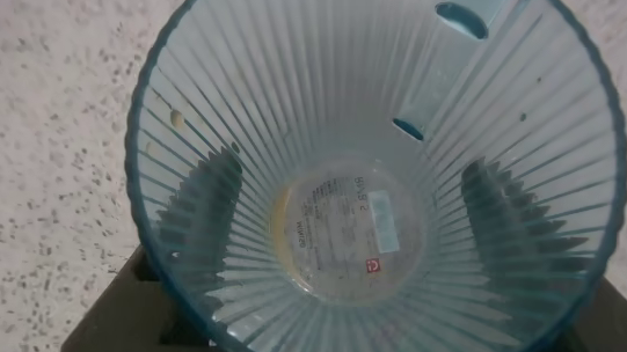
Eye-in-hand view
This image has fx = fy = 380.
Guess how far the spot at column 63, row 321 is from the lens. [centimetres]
17.6 cm
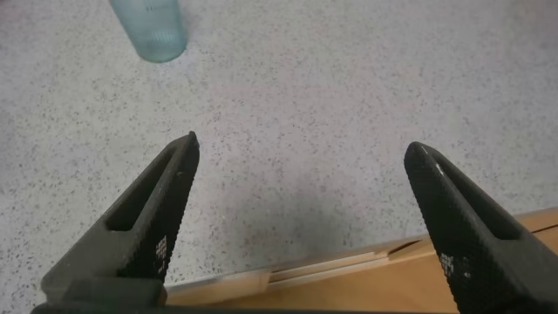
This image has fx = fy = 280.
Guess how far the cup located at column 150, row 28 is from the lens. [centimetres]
35.1 cm
